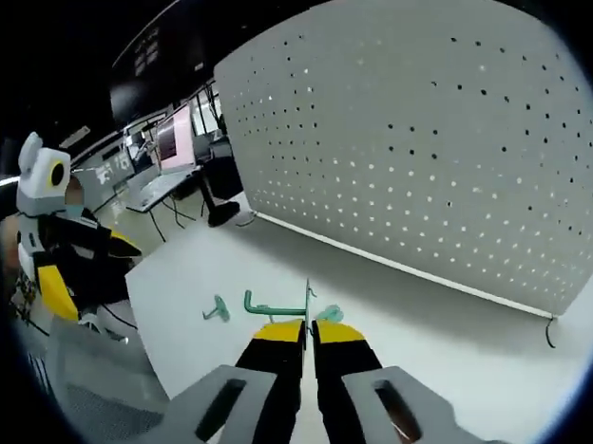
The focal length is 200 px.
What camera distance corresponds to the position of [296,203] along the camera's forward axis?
36.7 centimetres

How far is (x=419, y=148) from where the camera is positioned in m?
0.174

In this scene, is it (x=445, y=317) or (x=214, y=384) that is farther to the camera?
(x=445, y=317)

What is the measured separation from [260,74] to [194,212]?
2595 mm

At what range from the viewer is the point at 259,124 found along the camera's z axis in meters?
0.318

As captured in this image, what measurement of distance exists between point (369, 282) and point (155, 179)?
0.937 m

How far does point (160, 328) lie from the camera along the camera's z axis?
250 millimetres

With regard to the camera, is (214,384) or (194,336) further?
(194,336)

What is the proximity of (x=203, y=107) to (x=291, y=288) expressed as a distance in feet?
17.023

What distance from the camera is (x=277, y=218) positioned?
44.3 cm

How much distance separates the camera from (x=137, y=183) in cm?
304.0

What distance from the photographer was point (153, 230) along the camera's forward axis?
2434 millimetres

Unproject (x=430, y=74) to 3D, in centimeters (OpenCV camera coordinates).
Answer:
(12.5, -14.3, 11.9)

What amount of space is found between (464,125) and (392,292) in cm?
22.9

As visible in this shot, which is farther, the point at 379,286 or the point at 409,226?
the point at 379,286

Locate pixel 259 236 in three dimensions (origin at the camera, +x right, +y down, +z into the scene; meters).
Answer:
(-0.077, 0.031, 0.421)

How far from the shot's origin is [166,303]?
299 millimetres

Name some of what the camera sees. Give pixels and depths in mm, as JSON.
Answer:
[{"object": "pegboard", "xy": [418, 155], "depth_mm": 178}]
